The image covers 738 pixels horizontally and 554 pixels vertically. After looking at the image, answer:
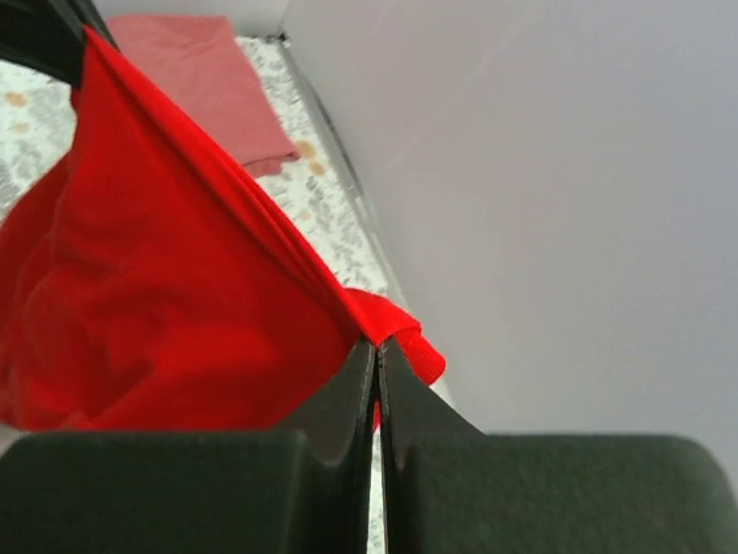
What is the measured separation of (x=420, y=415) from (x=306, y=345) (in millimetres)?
85

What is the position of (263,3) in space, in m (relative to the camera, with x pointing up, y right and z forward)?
(0.492, -0.191, 0.934)

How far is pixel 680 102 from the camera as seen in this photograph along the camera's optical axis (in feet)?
1.709

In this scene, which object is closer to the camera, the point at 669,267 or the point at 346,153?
the point at 669,267

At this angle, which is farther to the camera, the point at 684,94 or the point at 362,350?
the point at 684,94

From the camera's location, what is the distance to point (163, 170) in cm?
18.7

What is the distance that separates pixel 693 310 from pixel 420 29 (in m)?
0.527

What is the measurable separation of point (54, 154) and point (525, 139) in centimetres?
59.0

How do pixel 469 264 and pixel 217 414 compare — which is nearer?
pixel 217 414

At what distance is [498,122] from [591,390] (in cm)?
36.6

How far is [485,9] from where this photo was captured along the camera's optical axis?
67.2cm

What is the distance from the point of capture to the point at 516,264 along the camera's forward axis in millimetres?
700

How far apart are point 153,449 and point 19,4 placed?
0.220 m

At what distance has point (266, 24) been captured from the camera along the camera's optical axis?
984mm

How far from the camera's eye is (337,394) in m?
0.098

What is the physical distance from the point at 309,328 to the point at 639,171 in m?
0.522

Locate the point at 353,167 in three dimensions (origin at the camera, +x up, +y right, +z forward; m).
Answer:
(0.194, -0.028, 0.925)

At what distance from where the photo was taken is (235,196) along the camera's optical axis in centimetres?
17.8

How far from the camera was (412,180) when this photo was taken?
82.3 cm

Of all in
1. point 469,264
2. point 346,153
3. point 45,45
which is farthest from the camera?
point 346,153

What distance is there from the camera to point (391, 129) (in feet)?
2.750

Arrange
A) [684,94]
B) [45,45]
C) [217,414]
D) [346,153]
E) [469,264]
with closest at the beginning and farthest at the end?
[217,414] < [45,45] < [684,94] < [469,264] < [346,153]

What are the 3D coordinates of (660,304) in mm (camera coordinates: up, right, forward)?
(-30, 324, 567)
